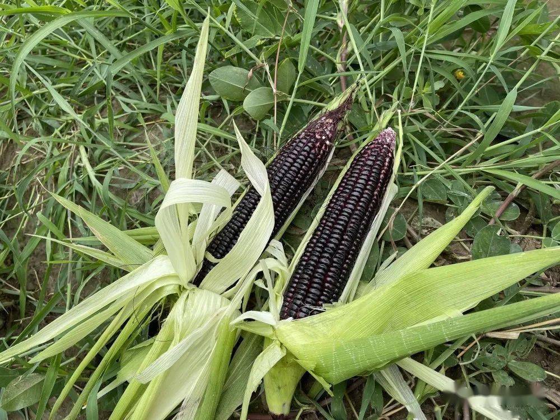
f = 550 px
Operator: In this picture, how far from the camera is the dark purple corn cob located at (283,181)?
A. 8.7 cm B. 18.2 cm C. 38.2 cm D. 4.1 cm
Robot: C. 38.2 cm
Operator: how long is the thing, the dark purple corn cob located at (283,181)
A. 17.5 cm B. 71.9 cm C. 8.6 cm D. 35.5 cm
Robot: A. 17.5 cm
